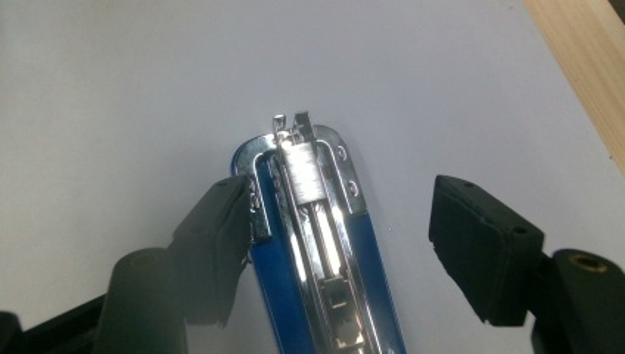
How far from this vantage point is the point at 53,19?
0.171 metres

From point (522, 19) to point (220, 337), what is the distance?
254 millimetres

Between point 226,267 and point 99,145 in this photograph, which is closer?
point 226,267

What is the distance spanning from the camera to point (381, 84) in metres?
0.180

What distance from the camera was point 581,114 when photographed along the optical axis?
188 millimetres

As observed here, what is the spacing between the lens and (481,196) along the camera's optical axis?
83 mm

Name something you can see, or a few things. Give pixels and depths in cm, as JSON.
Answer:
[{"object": "blue stapler", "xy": [317, 244], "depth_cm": 12.2}]

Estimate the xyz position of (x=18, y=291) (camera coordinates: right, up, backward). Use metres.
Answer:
(-0.123, -0.048, -0.133)

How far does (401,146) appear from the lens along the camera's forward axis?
0.171 metres

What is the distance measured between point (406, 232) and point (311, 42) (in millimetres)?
118

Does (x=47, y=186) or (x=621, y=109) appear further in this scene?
(x=621, y=109)

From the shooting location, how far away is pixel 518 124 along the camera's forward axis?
18.2 cm

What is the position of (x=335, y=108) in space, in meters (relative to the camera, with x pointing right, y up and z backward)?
(0.013, 0.037, -0.173)

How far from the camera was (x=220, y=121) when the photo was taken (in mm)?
164

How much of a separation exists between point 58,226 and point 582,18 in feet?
1.184

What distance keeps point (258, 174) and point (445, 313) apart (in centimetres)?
10.8

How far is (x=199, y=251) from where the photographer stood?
0.225 feet

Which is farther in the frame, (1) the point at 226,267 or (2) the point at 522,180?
(2) the point at 522,180
